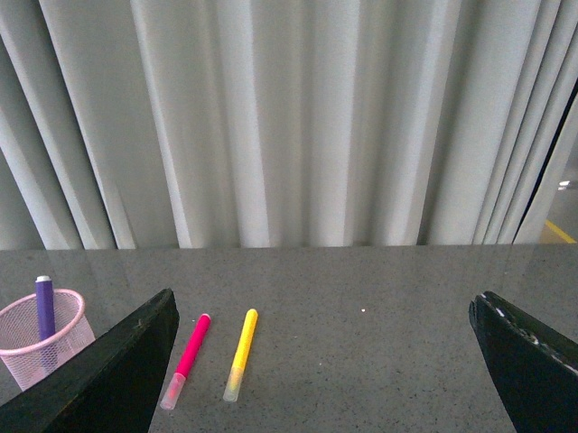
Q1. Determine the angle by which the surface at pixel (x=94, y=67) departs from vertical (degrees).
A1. 3 degrees

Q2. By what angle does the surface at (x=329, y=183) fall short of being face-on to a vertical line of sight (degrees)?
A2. 86 degrees

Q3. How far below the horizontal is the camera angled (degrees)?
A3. 27 degrees

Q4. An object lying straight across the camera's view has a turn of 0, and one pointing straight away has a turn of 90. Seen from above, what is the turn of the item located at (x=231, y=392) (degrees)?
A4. 83 degrees

